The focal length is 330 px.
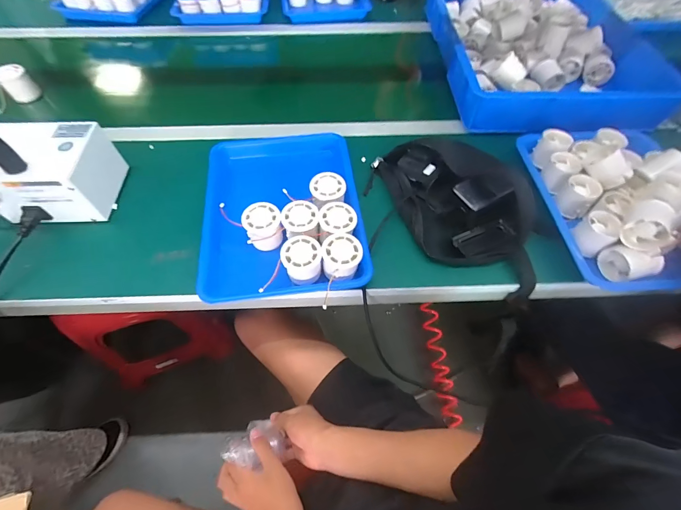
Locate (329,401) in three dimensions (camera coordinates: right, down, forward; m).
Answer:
(-0.018, 0.244, 0.558)

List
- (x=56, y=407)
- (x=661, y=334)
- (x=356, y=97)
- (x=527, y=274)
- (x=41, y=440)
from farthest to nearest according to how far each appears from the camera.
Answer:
(x=356, y=97) → (x=56, y=407) → (x=661, y=334) → (x=41, y=440) → (x=527, y=274)

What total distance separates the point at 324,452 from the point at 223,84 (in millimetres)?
2280

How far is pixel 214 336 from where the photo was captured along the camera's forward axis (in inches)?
42.70

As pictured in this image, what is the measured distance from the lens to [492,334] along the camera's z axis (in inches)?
29.15

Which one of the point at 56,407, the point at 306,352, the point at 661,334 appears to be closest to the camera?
the point at 306,352

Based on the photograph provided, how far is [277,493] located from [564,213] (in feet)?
2.028

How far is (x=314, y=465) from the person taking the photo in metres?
0.468

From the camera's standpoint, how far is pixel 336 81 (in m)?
1.689

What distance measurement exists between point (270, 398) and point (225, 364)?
0.605 feet

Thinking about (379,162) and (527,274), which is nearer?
(527,274)

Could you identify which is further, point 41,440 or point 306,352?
point 41,440

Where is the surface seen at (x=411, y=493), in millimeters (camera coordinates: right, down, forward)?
(85, 287, 403)

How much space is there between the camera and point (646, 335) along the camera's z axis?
2.844 ft

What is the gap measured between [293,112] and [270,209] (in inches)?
64.49

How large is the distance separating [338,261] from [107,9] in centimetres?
103.8

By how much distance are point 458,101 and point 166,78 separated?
211.4cm

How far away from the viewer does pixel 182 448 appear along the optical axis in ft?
3.385

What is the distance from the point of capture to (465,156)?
656 millimetres

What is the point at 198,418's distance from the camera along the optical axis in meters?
1.070

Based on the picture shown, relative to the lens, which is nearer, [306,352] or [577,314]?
[306,352]

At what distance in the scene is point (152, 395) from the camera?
105.7 centimetres

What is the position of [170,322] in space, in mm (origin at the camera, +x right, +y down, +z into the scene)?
(-516, 206, 1018)
